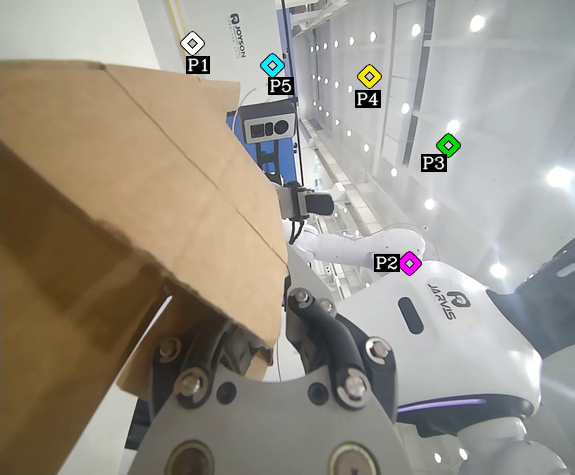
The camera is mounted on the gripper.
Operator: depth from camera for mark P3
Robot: I'd estimate 387 centimetres.
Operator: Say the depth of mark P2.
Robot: It's about 51 centimetres away.
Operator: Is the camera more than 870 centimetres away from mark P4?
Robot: no
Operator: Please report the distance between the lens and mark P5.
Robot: 241 centimetres, roughly.
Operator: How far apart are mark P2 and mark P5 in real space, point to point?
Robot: 285 centimetres or so.
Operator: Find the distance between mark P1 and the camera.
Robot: I'd estimate 227 centimetres.
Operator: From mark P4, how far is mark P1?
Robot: That's roughly 489 centimetres.
